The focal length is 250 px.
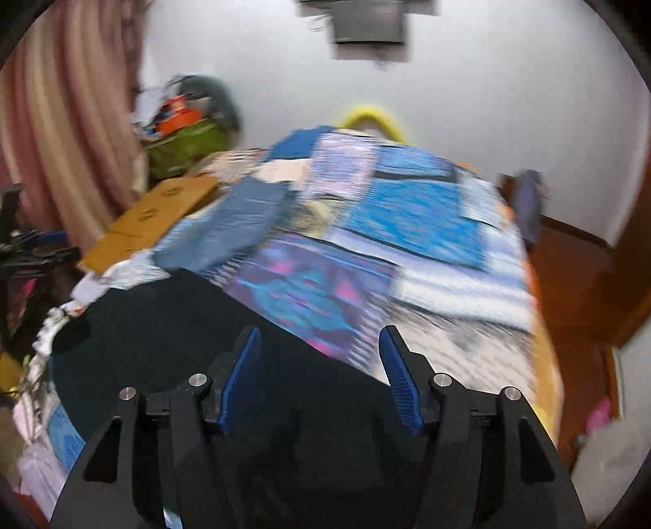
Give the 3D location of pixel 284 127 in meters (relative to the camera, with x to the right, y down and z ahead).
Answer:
(-0.225, -0.941, 1.451)

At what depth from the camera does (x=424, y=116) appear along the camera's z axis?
3.714ft

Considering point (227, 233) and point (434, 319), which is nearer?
point (434, 319)

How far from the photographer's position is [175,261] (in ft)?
1.473

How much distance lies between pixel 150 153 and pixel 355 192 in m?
1.585

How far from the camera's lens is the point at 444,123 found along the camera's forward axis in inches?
43.90

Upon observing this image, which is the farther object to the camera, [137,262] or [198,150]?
[198,150]

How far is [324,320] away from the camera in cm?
28.5

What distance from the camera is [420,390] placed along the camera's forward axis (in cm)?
7.0

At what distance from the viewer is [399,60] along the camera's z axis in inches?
37.00

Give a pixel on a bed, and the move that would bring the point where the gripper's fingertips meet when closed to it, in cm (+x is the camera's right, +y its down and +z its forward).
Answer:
[447,285], offset (19.2, -1.5, 21.3)

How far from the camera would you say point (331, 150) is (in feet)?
2.124

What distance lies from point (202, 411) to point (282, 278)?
267 millimetres

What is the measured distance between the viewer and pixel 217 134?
4.817ft

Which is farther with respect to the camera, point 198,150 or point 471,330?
point 198,150

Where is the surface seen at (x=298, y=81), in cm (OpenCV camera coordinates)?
(-12.5, -113.6, 119.8)

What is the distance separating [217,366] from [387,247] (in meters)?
0.361

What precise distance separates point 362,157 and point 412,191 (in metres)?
0.192
